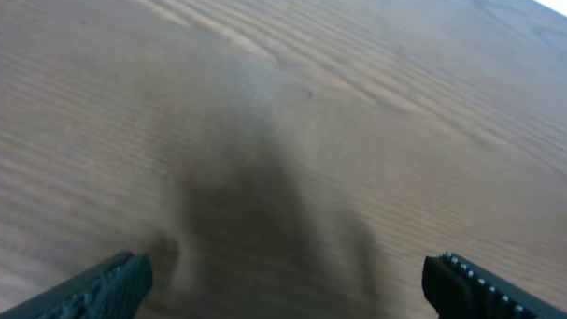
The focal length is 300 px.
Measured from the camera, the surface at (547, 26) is 41 centimetres away.
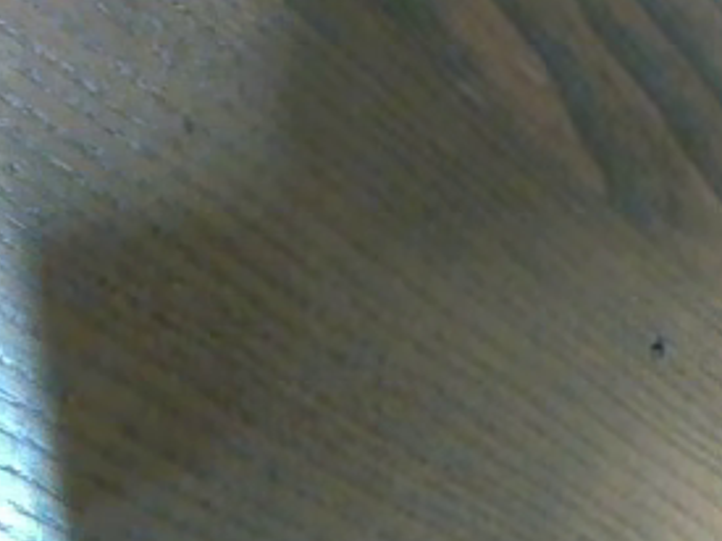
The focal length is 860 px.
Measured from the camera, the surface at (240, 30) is 14 centimetres away.
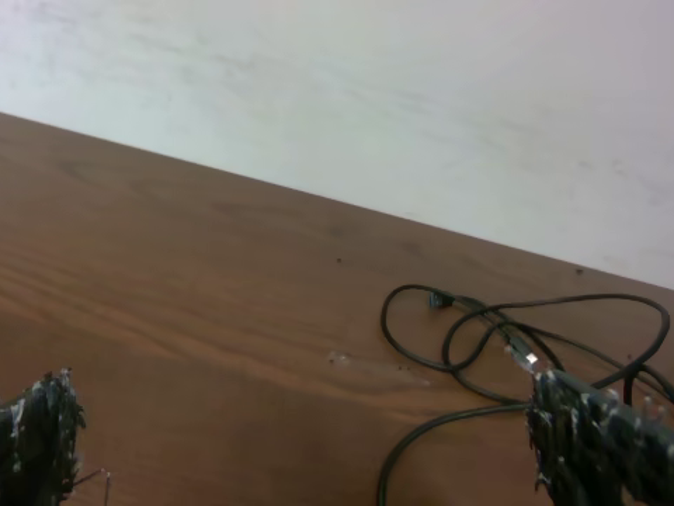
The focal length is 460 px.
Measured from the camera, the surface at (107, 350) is 30 centimetres away.
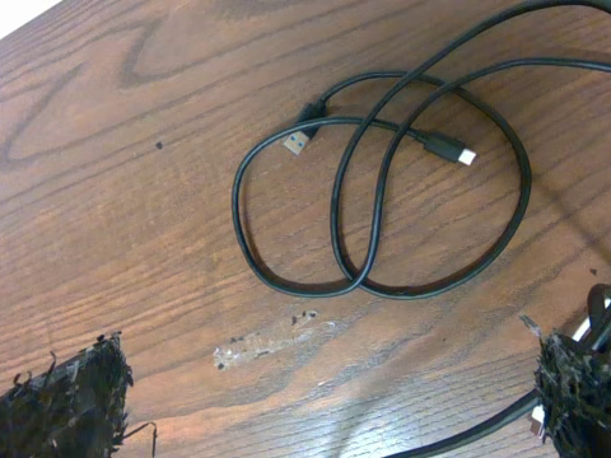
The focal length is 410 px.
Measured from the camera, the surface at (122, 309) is 29 centimetres away.
